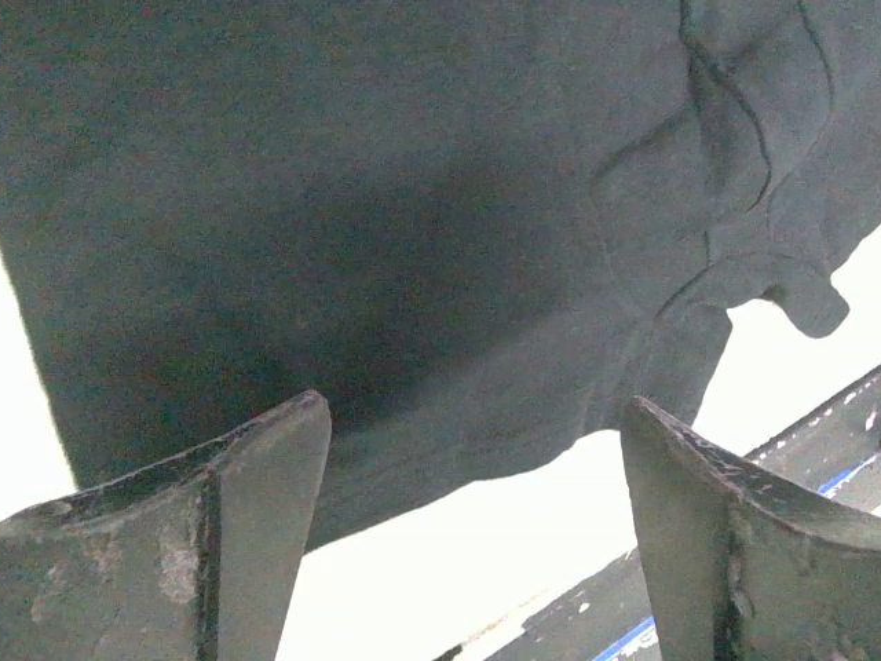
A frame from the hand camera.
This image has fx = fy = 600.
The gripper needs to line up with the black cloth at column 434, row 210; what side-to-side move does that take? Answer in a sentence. Compared with the fingertips, the black cloth sits off to the side by 1.0 cm left.
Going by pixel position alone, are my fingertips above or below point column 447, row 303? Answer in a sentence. The fingertips appear below point column 447, row 303 in the camera image.
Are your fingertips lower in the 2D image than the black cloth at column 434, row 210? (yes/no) Yes.
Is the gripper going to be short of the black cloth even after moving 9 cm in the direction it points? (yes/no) no
